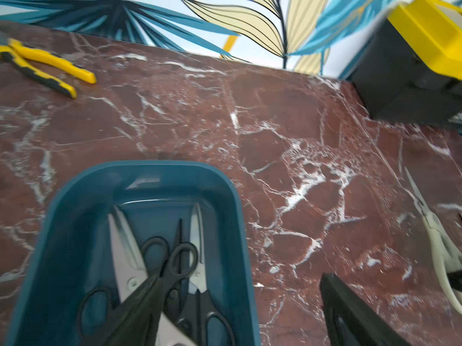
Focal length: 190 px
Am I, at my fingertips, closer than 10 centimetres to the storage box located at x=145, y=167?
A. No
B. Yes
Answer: A
